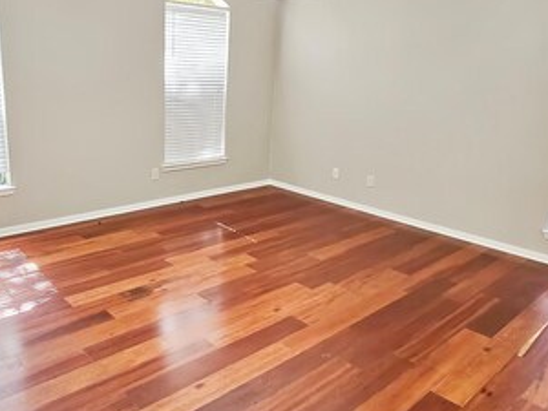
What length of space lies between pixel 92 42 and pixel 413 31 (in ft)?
10.0

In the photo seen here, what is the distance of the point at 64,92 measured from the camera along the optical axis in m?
4.04

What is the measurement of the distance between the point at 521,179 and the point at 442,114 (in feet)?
2.92

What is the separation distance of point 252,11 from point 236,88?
92 centimetres

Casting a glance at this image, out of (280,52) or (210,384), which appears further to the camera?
(280,52)

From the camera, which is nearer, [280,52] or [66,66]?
[66,66]

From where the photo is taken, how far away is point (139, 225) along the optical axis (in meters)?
4.42

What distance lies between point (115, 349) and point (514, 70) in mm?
3785

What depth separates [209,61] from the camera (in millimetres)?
5160

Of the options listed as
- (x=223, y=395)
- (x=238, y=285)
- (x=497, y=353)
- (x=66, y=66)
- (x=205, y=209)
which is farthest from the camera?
(x=205, y=209)

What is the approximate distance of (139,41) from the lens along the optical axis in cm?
442

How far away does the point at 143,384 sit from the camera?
231cm

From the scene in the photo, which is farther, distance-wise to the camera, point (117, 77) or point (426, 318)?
point (117, 77)

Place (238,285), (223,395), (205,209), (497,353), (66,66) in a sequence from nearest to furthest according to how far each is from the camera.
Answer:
(223,395), (497,353), (238,285), (66,66), (205,209)

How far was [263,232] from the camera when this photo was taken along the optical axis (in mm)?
4469

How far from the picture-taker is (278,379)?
2456 mm

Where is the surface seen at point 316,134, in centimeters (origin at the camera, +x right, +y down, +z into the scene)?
(49, -86, 561)

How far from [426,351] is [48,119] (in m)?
3.50

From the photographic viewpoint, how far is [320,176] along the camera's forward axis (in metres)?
5.68

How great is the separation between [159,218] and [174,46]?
1.81 meters

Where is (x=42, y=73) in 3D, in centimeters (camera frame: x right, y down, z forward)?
(-203, -115, 385)

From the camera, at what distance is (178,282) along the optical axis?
336 cm

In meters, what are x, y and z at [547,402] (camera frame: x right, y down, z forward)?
(1.31, 0.95, 2.48)
